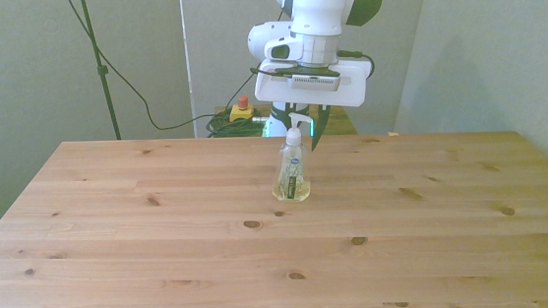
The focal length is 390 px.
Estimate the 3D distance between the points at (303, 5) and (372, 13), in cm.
16.2
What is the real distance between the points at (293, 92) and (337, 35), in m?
0.121
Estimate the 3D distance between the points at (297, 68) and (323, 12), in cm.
10.3
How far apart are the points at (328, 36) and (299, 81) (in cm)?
9.2
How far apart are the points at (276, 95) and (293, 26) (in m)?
0.123
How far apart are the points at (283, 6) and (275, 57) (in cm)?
10.0
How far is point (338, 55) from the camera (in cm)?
67.2
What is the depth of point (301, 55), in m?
0.649
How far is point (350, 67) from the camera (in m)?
0.670
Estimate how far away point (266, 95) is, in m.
0.710
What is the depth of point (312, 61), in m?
0.648
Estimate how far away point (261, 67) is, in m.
0.682
